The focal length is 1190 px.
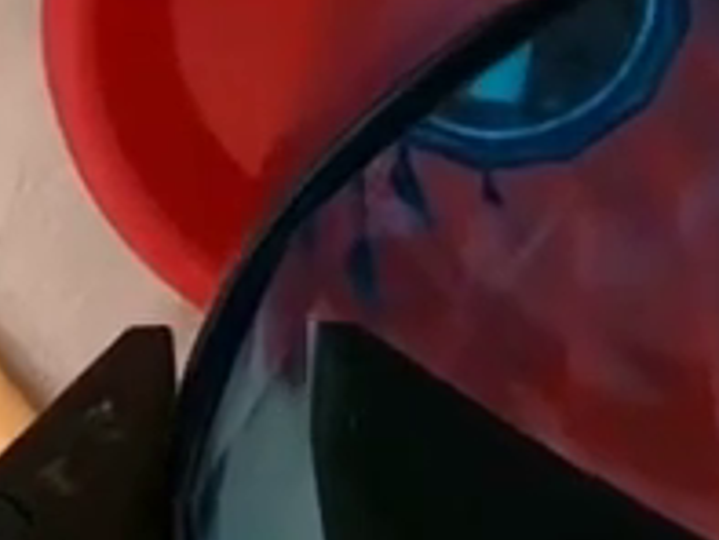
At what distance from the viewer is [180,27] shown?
0.23 metres

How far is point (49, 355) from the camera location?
0.843ft

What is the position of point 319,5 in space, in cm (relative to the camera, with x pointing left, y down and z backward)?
(0.8, -5.1, -22.6)

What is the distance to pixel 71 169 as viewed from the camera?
23.8 cm

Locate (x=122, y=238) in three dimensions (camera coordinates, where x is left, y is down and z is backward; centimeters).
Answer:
(4.6, -0.6, -22.6)

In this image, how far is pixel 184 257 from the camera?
0.23m

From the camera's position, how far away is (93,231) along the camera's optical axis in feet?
0.80

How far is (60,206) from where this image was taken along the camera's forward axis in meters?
0.24

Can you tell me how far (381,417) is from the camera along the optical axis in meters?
0.09

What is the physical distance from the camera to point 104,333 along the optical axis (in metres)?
0.26

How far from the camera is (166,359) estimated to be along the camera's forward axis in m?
0.09

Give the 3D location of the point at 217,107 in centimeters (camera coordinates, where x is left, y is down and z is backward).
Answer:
(2.9, -3.2, -23.3)
